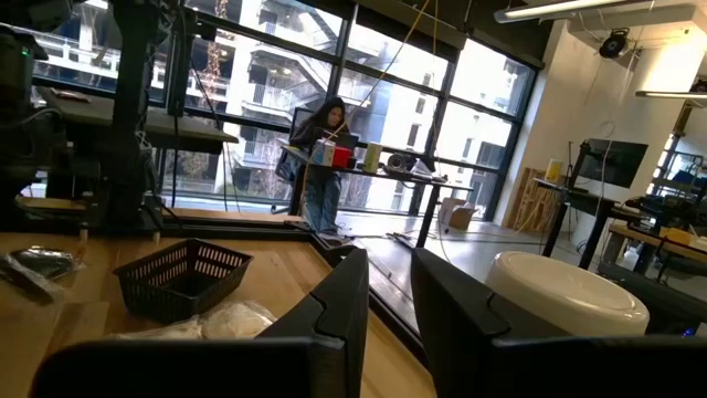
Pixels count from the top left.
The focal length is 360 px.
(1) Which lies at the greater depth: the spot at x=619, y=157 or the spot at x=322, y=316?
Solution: spot at x=619, y=157
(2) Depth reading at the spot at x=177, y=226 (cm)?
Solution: 69
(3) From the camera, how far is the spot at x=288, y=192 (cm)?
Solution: 358
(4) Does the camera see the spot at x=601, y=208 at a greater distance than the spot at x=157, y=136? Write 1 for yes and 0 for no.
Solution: 1
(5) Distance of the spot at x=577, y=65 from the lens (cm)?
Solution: 456
